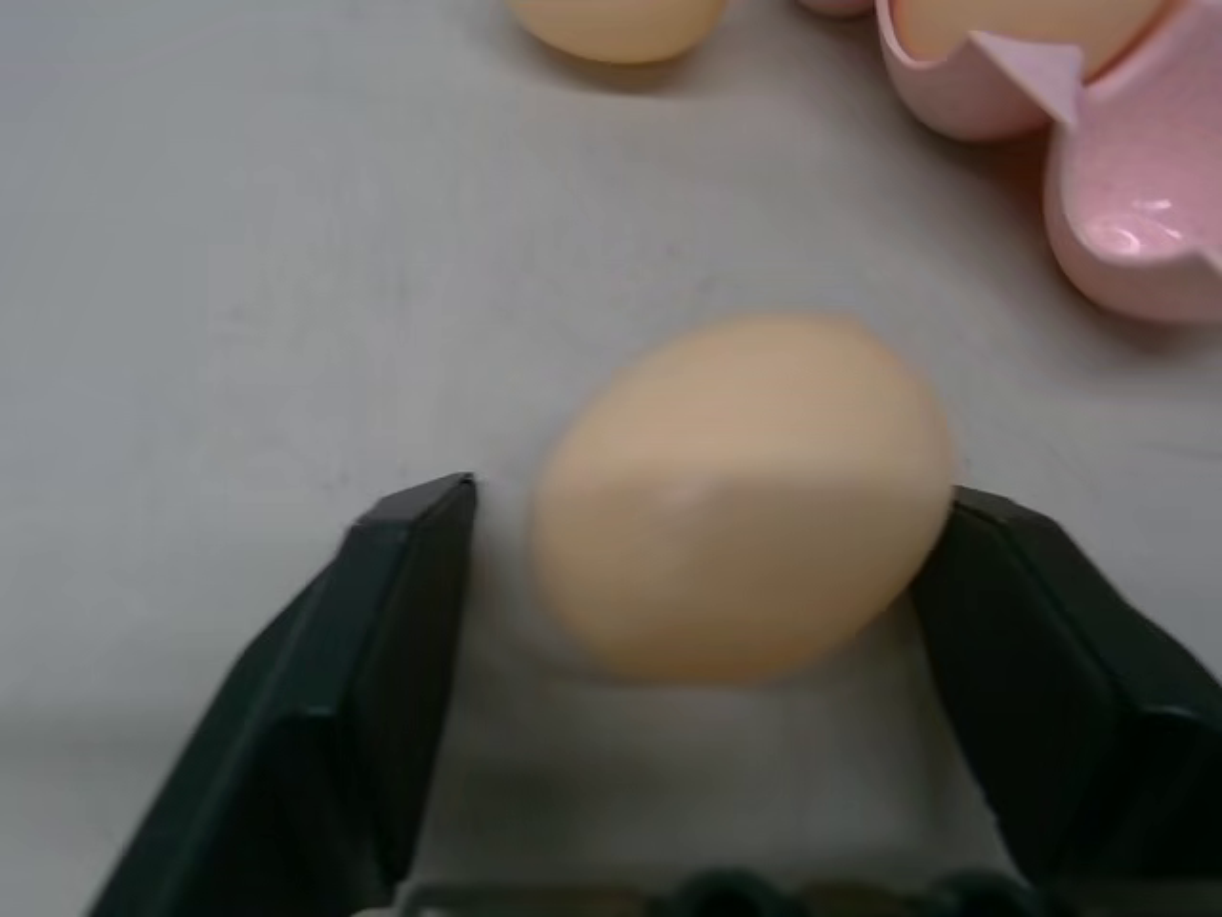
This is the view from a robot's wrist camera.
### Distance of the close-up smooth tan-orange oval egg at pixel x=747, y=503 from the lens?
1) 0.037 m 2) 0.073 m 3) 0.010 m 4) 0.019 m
2)

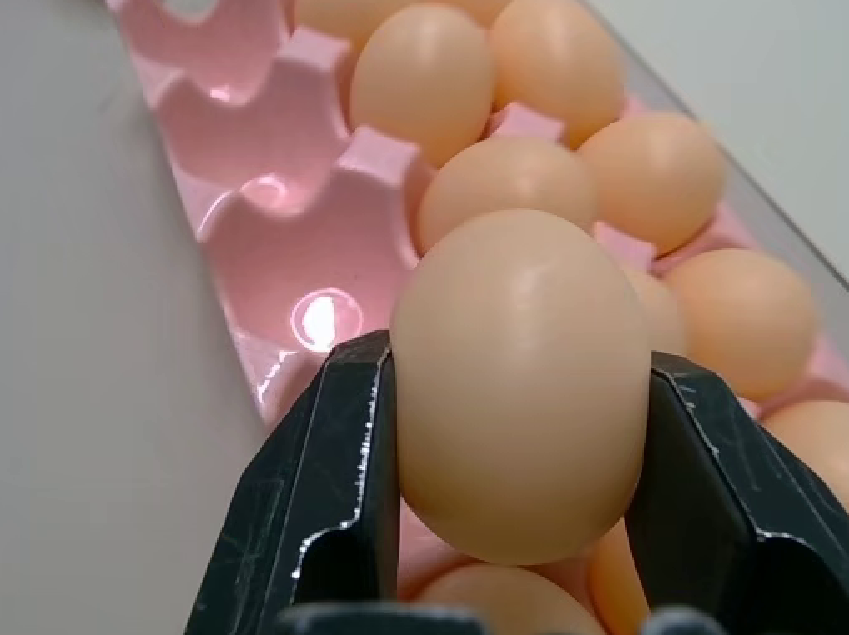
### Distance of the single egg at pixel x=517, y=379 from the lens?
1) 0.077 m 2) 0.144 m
1)

